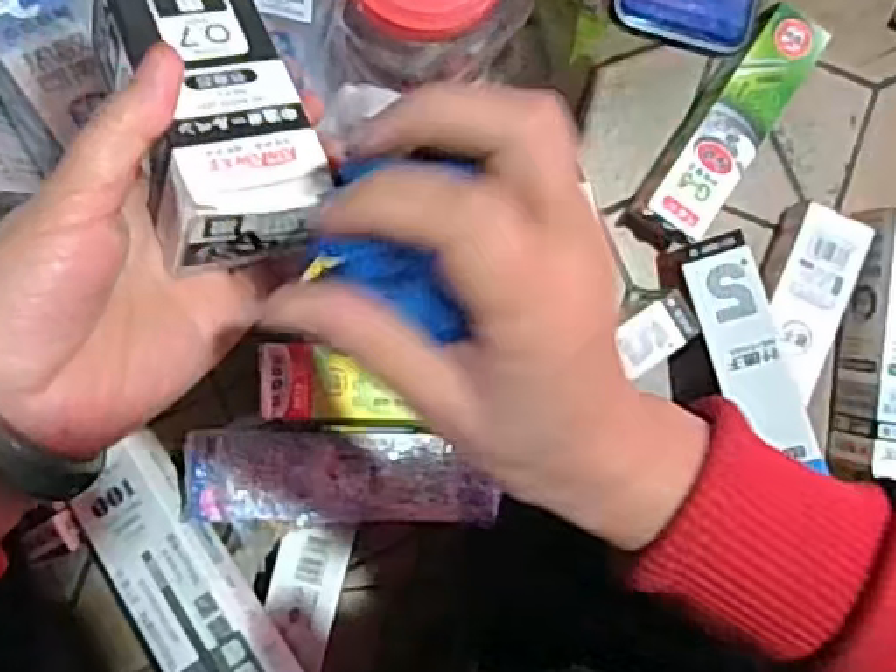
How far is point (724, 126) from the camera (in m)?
0.671
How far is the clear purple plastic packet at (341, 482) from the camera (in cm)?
60.7
